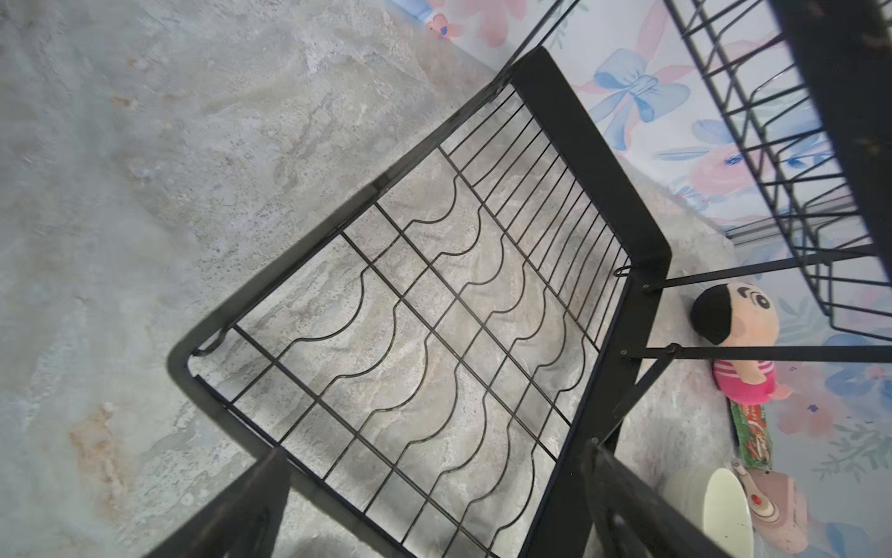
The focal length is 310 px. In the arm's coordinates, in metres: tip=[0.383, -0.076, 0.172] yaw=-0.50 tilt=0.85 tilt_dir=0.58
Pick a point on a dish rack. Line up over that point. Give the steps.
Dish rack: pixel (425, 357)
Where the gripper would land: (337, 409)
Error right in the picture: about 0.069 m
Error up in the picture: about 0.036 m
Picture right, in the arm's axes = (cos(yaw), sin(yaw)) = (cos(-0.50), sin(-0.50)) = (0.878, -0.479)
Picture up, in the arm's axes = (-sin(yaw), cos(yaw)) = (0.479, 0.878)
Move = error right * picture right + error up * picture up = 0.069 * (0.878, -0.479) + 0.036 * (0.479, 0.878) = (0.078, -0.001) m
New position = tip + move = (0.383, -0.076) + (0.078, -0.001) = (0.461, -0.077) m
Distance to move = sqrt(0.078^2 + (-0.001)^2) = 0.078 m
Already lined up (within 0.02 m)? 0.078 >= 0.02, so no
